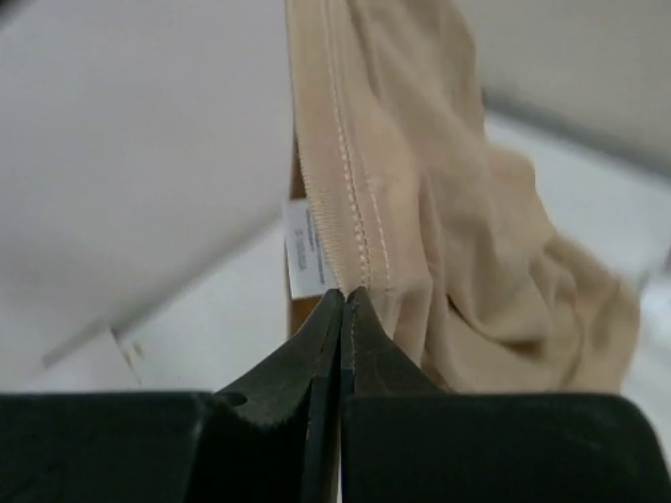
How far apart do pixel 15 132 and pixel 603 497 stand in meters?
0.702

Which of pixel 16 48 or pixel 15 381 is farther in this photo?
pixel 15 381

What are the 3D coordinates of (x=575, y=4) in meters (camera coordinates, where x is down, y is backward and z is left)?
(-0.339, -0.687, -0.330)

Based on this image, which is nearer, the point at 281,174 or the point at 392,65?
the point at 392,65

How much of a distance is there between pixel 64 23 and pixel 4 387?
50.4 cm

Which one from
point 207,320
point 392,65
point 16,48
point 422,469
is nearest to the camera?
point 422,469

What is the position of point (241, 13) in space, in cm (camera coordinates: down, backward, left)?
(-31.0, -67.9, 12.2)

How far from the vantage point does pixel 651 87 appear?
26.14 inches

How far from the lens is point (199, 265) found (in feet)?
2.715

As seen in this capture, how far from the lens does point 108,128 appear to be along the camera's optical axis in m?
0.659

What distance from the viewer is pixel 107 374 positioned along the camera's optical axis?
728mm

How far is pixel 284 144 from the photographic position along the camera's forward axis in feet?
2.682

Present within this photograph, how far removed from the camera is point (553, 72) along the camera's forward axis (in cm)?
78.6

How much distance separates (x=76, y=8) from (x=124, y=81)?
0.093 m

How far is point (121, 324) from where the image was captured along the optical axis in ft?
2.593

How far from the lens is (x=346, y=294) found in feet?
0.474

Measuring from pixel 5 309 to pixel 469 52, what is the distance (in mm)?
679

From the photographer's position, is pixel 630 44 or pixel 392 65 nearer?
pixel 392 65

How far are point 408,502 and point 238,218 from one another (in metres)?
0.827

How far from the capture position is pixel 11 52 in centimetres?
56.2

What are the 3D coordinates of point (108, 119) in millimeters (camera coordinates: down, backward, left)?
(-163, -652, 278)

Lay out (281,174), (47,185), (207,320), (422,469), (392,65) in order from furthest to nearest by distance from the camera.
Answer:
1. (281,174)
2. (207,320)
3. (47,185)
4. (392,65)
5. (422,469)

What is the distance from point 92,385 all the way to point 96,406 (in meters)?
0.773
